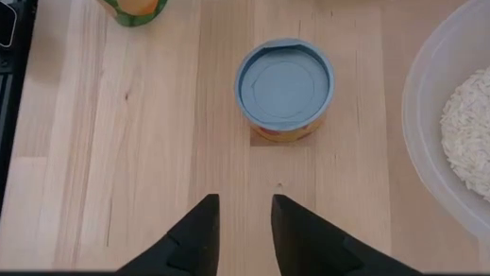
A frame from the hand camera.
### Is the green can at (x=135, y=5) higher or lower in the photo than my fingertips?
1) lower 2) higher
2

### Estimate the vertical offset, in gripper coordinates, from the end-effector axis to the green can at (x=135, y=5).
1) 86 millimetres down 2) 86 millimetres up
2

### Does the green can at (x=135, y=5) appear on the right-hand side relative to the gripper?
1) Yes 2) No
2

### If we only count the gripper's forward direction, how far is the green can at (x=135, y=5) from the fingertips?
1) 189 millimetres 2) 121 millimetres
1

